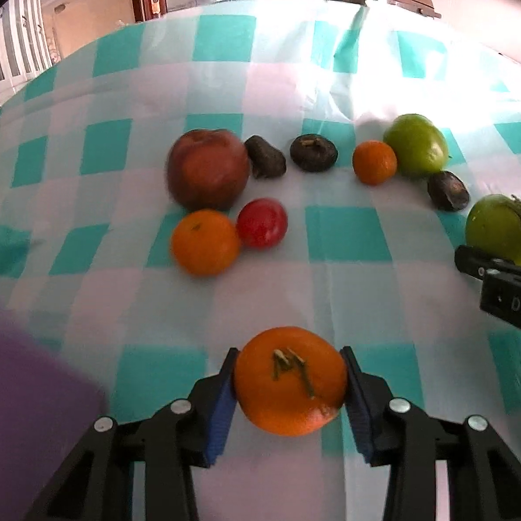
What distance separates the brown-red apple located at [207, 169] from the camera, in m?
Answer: 0.158 m
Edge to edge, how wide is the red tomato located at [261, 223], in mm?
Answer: 32 mm
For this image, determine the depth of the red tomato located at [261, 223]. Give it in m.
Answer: 0.158 m
